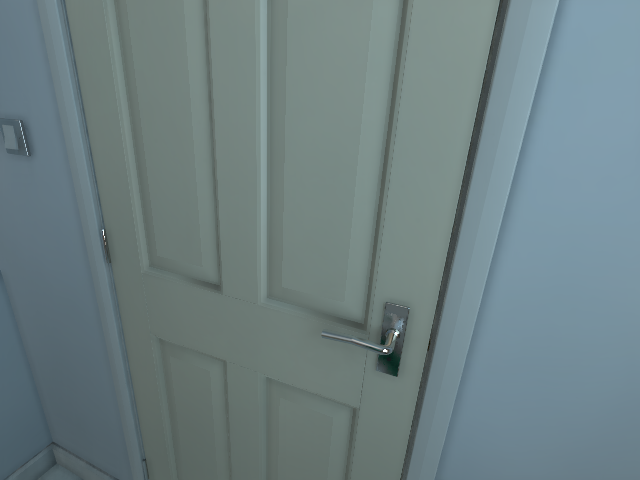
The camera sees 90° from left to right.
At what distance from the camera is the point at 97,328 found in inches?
36.42

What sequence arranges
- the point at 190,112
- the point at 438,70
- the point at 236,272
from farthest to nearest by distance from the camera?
the point at 236,272 > the point at 190,112 > the point at 438,70

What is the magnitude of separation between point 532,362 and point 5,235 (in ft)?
4.52

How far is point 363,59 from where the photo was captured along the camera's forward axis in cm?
46.6

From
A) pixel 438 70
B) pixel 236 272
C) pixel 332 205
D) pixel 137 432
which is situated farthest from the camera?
pixel 137 432

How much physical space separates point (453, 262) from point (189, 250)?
1.774ft

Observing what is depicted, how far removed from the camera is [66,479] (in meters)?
1.25

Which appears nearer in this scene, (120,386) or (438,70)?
(438,70)

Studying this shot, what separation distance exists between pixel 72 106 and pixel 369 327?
0.78m

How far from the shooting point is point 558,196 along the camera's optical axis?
423mm

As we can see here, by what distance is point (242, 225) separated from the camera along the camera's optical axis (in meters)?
0.63

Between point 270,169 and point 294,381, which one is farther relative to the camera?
point 294,381

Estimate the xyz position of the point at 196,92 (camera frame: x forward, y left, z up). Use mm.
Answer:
(587, 228, 272)

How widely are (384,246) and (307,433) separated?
1.655ft

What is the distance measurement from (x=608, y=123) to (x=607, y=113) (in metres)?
0.01

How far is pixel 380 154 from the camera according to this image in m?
0.50

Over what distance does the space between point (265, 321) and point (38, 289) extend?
31.90 inches

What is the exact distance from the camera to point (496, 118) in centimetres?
41.2

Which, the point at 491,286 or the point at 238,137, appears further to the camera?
the point at 238,137

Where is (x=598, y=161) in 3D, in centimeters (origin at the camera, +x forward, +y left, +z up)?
(39.7, -34.7, 9.8)

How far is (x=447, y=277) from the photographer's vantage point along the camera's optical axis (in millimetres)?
508

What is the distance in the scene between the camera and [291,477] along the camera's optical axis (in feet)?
2.65

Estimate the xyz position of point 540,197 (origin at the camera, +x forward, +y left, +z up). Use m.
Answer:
(0.430, -0.298, 0.057)
